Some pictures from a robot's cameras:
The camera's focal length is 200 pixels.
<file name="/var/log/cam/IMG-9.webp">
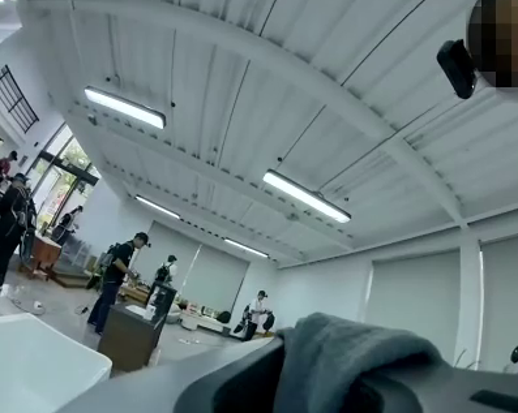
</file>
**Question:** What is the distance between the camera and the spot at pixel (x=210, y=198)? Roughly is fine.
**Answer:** 13 feet

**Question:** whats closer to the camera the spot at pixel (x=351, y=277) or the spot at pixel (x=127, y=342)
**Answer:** the spot at pixel (x=127, y=342)

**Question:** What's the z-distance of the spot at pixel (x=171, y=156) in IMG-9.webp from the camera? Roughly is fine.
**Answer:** 10 feet

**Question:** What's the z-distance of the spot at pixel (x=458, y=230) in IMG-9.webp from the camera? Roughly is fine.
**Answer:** 6 feet

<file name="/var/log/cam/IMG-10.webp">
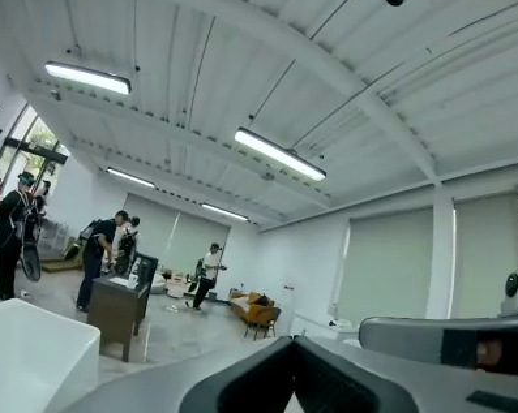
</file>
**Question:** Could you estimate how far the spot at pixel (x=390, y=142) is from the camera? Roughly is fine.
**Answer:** 6 feet

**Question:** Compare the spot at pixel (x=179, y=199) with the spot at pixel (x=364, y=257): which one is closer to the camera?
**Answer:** the spot at pixel (x=364, y=257)

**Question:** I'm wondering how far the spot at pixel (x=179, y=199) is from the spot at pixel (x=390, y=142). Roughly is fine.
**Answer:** 16 feet

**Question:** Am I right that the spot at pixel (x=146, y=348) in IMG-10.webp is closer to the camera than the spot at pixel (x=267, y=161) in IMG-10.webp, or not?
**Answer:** yes

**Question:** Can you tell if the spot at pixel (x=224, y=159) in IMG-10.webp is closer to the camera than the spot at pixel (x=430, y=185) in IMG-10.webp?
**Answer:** no

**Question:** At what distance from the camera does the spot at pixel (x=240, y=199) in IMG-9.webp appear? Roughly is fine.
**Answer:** 12 feet

